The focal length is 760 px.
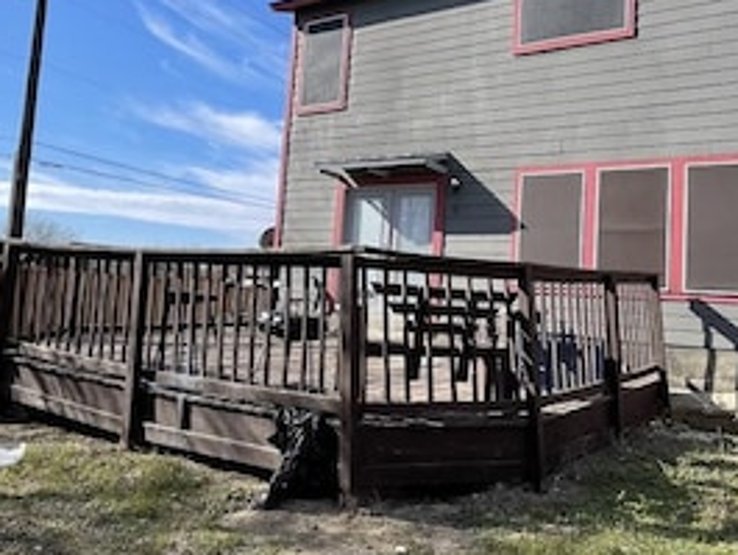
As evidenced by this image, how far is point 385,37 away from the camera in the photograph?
979cm

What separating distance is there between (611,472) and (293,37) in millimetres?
7889

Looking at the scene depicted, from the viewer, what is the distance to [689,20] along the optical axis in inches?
299

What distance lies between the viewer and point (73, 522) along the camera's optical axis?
3.95 metres

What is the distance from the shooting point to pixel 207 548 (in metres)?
3.63

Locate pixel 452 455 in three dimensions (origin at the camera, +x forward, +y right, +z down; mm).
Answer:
(4438, 504, 1014)

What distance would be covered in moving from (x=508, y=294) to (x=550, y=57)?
4.64 metres

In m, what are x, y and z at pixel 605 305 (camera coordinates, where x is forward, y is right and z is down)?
(6.03, 1.93, 0.21)

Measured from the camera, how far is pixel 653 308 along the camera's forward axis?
23.3 feet

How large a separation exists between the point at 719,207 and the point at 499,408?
160 inches

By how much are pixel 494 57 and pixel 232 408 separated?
19.4 feet

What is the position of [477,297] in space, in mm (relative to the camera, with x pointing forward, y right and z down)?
(4841, 716, 110)

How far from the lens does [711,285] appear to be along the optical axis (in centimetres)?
729

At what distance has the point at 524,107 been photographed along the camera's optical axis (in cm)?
864

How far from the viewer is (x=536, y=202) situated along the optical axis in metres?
8.48

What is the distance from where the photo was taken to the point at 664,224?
25.0 ft

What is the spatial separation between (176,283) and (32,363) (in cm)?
160
